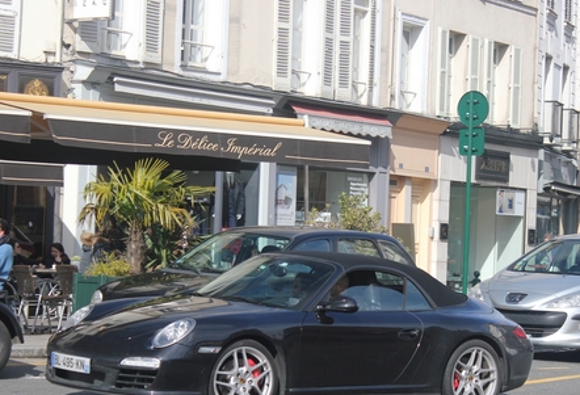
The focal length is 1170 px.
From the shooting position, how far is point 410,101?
29.1 m

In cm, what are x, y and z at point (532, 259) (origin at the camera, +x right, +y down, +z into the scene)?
(351, 89, 1699)

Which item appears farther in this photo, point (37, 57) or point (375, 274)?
point (37, 57)

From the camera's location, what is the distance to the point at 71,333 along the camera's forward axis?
903 cm

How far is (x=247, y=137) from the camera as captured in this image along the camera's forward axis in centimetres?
1560

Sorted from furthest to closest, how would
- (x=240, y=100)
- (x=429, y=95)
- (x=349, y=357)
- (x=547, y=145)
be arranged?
(x=547, y=145) > (x=429, y=95) > (x=240, y=100) > (x=349, y=357)

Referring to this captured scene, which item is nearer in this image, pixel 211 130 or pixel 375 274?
pixel 375 274

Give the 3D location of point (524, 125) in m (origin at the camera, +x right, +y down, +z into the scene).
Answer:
(6.84, -2.11, 34.32)

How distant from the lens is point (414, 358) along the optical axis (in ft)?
31.6

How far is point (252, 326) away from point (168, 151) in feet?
21.0

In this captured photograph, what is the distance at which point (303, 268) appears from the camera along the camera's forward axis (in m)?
9.66

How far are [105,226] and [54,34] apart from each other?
575 centimetres

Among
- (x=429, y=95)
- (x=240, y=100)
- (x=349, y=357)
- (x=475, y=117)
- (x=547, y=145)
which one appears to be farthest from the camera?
(x=547, y=145)

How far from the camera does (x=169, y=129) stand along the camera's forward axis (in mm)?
14827

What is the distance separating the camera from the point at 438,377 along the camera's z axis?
9830mm

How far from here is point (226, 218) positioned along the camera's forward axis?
79.8 ft

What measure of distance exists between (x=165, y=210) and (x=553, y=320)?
5157mm

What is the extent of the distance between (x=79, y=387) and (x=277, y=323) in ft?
5.10

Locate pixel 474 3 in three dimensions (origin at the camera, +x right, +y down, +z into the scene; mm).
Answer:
(4943, -5205, 31571)

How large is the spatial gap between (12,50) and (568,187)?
76.1ft

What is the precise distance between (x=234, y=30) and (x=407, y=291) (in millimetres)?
14653

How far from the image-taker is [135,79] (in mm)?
21474
